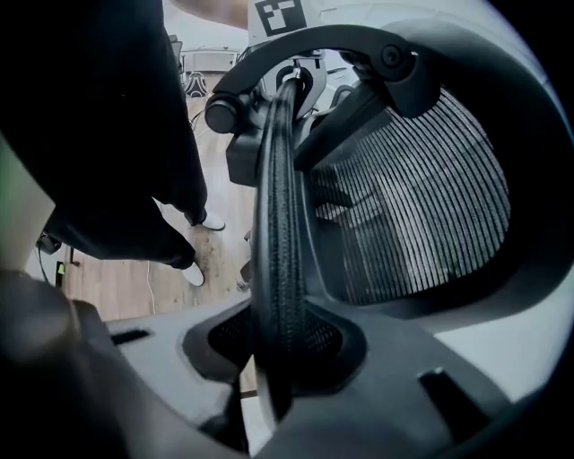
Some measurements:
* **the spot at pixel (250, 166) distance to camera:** 33.3 cm
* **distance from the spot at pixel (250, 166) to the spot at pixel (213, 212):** 89.6 cm
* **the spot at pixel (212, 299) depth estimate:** 85.4 cm
